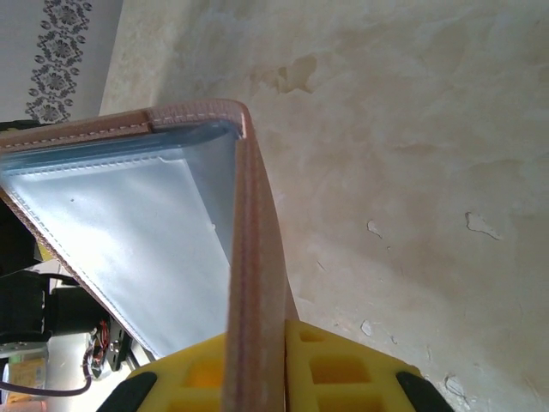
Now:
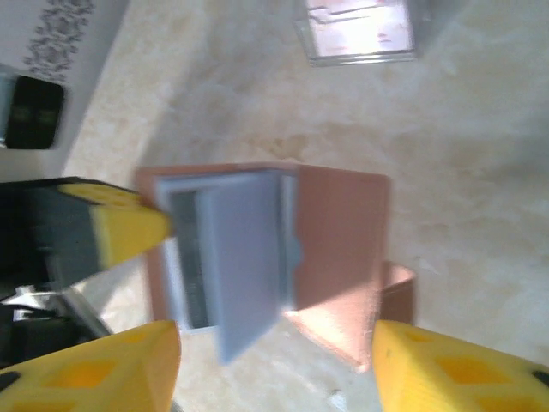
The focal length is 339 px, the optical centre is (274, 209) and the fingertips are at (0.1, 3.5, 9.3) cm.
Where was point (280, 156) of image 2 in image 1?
[285, 89]
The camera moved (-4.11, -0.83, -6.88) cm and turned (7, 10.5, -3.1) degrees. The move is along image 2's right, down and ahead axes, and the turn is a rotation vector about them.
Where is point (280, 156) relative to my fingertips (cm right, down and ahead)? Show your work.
Match in image 1: (285, 89)
Lens distortion: small
Without the rotation = (285, 89) rotated by (-7, -10.5, 3.1) degrees = (228, 132)
Parallax in x = 228 - 280 = -52 px
Pixels from centre = 228 - 274 = -46 px
Depth = (focal length · move right - pixels from centre · move ahead) / parallax = (339 · (-4.11) - (-46) · (-6.88)) / (-52) = (-1393.29 - 316.48) / (-52) = -1709.77 / (-52) = 32.9 cm
Right of the camera = (x - centre x) · depth / focal length = (280 - 274) · 32.9 / 339 = 0.6 cm
Down from the camera = (y - centre y) · depth / focal length = (156 - 209) · 32.9 / 339 = -5.1 cm
Offset = (right, down, depth) - fingertips = (0.6, -5.1, 32.9) - (0.1, 3.5, 9.3) = (0.5, -8.6, 23.6) cm
If I closed now, would that point be between the fingertips? no
